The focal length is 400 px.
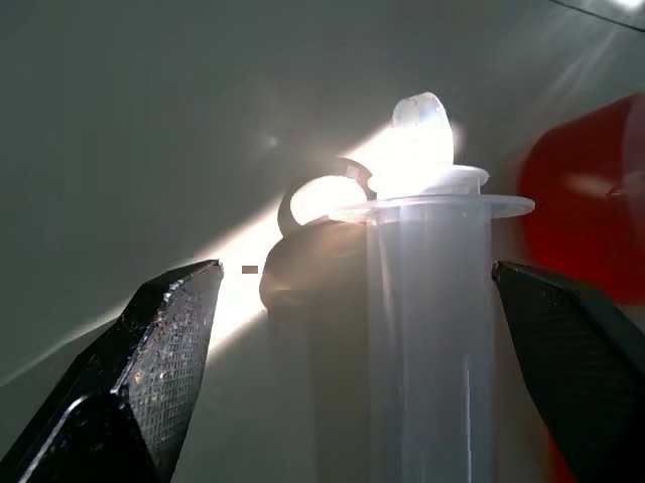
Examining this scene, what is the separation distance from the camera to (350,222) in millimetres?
134

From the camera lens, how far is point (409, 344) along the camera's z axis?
0.097 m

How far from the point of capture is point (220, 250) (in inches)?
4.61

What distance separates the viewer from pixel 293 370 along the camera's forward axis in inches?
4.61

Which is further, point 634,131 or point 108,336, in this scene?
point 634,131

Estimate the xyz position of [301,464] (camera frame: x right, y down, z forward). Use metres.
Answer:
(-0.005, 0.061, 0.109)

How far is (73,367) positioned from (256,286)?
6.3 centimetres

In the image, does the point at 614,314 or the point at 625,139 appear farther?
the point at 625,139

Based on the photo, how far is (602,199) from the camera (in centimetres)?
14.0

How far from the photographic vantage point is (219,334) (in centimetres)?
11.2

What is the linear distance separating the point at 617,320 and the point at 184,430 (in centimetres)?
7.9

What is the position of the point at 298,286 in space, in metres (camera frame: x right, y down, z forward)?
(-0.007, 0.013, 0.124)

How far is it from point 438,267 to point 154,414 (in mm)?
68

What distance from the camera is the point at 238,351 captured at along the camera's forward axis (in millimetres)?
112

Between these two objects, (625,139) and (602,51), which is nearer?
(625,139)

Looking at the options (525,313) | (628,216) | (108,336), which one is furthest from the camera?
(628,216)

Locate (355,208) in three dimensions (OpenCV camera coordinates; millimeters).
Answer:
(9, -9, 106)

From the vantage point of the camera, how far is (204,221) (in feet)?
0.383

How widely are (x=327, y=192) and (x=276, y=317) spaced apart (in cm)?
4.4

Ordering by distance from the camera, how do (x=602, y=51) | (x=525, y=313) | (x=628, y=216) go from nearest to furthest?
1. (x=525, y=313)
2. (x=628, y=216)
3. (x=602, y=51)

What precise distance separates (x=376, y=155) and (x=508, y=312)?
72 millimetres

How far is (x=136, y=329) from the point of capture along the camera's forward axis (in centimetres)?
6.4

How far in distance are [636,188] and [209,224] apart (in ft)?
0.460
